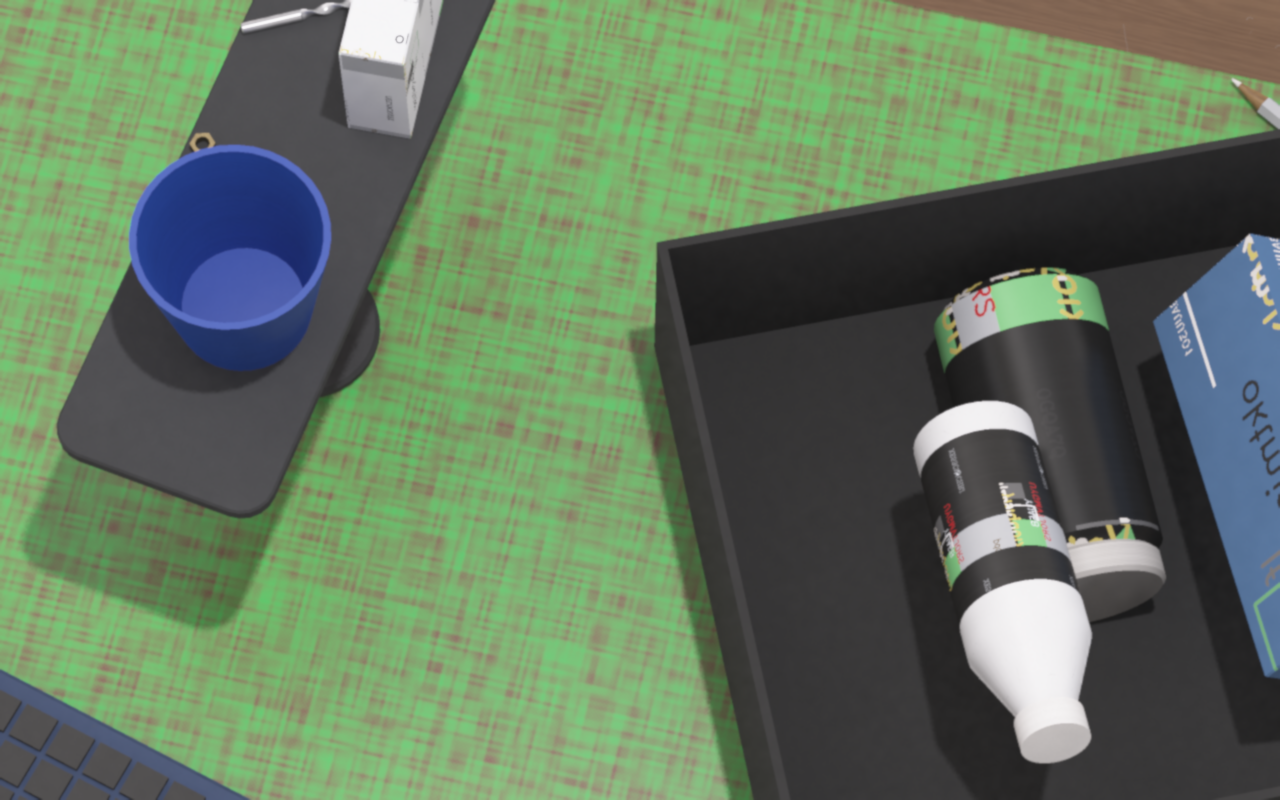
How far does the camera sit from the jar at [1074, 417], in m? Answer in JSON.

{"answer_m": 1.95}

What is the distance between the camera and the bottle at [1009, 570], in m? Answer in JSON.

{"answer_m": 1.86}

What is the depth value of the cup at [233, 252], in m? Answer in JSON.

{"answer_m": 1.89}

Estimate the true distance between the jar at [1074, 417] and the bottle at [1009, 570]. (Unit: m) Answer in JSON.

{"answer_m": 0.12}

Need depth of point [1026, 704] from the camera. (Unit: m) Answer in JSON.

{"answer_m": 1.84}

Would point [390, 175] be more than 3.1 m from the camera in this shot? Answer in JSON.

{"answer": false}

